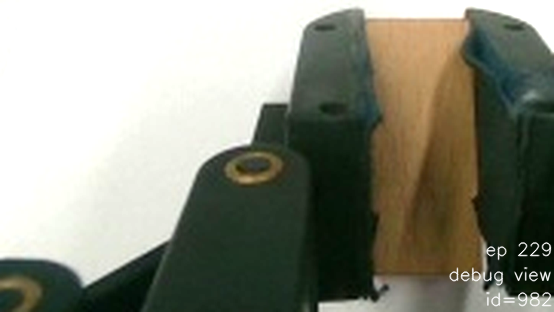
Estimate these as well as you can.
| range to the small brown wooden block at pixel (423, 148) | 9.9 centimeters. |
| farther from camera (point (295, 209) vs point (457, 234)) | Point (457, 234). |
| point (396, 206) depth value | 9.8 centimeters. |
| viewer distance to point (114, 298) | 7.5 centimeters. |
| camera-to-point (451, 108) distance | 9.9 centimeters. |
